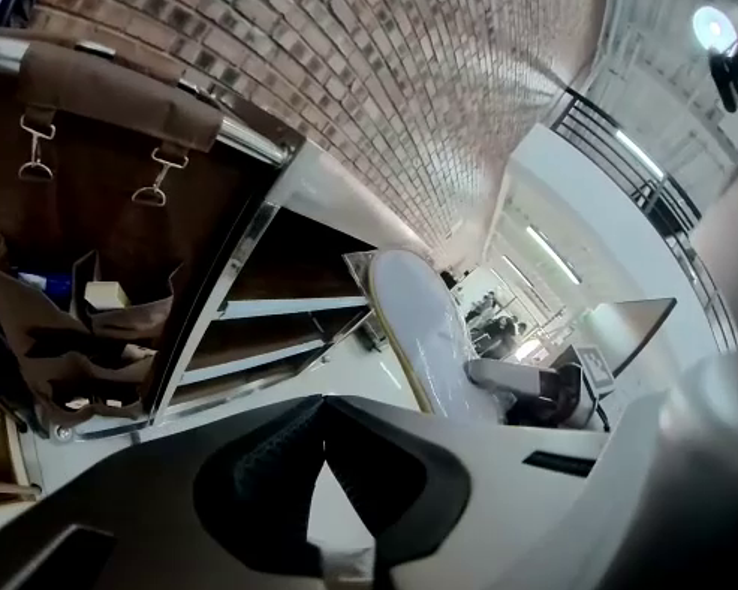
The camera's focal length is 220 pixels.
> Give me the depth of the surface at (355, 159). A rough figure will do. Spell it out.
Eighty-nine centimetres
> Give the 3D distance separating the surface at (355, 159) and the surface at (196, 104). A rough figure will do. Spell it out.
Ninety-one centimetres
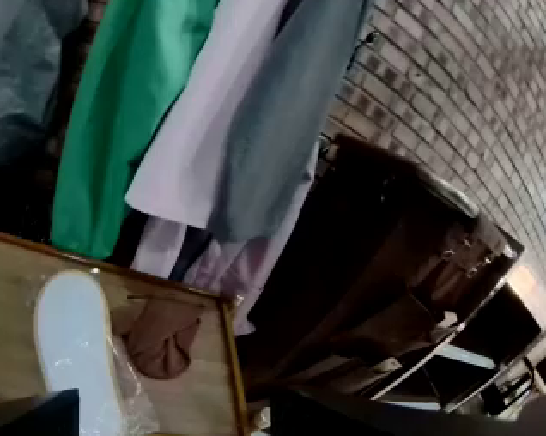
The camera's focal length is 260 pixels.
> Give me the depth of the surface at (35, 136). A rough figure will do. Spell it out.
Forty-five centimetres
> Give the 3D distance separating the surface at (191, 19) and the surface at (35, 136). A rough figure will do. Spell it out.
Fifty-one centimetres
